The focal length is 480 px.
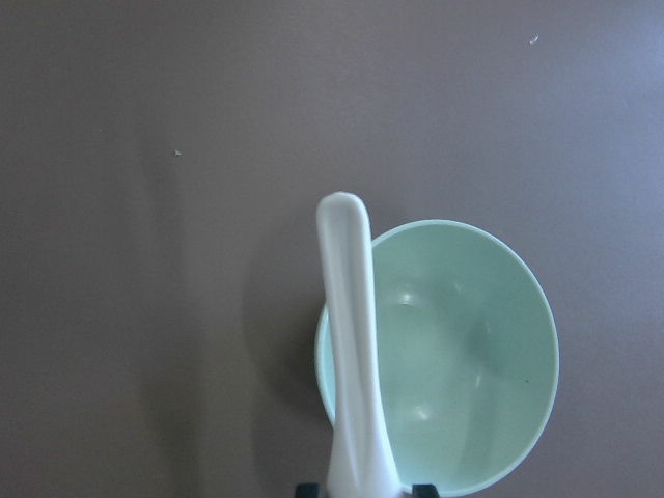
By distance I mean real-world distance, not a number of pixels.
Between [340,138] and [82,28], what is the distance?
0.155 meters

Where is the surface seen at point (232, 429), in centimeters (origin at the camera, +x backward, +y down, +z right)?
(-25.0, 9.2, -5.1)

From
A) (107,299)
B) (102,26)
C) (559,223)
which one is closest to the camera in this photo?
(107,299)

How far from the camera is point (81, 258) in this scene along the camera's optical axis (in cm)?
24.3

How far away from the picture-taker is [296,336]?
0.877ft

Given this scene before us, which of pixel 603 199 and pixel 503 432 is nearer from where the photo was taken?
pixel 503 432

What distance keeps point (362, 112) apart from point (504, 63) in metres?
0.118

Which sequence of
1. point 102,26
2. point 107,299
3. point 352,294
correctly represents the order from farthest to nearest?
point 102,26 > point 107,299 > point 352,294

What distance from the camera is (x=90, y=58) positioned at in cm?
26.1

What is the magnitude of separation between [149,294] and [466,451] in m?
0.184

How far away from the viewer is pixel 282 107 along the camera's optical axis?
0.941ft

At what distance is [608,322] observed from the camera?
1.075 ft

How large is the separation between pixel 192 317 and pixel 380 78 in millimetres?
188

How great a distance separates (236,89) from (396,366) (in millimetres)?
183

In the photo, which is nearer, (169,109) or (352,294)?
(352,294)

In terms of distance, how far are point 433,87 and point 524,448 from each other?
22.3 cm

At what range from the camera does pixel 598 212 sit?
0.341 meters

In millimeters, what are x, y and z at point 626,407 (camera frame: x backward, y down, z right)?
(-320, 104, 196)

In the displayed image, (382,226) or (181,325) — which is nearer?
(181,325)

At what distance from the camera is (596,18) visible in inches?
14.59

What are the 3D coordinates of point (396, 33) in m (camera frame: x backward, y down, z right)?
(-0.318, -0.144, 0.043)

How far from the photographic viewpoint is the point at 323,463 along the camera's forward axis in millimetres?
260

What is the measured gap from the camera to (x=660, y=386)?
0.331 meters
